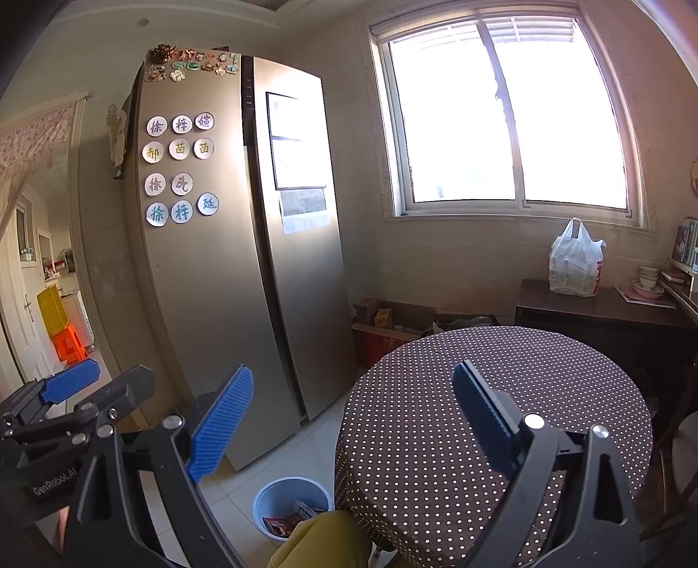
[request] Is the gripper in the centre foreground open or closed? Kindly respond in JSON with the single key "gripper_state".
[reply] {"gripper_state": "open"}
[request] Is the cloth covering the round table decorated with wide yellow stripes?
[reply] No, the cloth is dark with small white dots.
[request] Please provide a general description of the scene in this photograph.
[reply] The photograph shows a domestic room with a tall metallic refrigerator bearing round magnets with Chinese characters, beside a bright window. A cloth-covered round table stands in the room, and a dark piece of furniture beneath the window holds a plastic bag. A blue bucket rests on the tiled floor, and parts of robotic grippers are visible in the foreground.
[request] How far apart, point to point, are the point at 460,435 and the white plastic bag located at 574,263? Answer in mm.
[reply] They're about 938 millimeters apart.
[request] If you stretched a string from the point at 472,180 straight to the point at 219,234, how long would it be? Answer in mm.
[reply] 1258 millimeters or so.
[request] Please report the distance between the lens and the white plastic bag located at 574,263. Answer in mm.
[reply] It's roughly 794 millimeters from the lens.
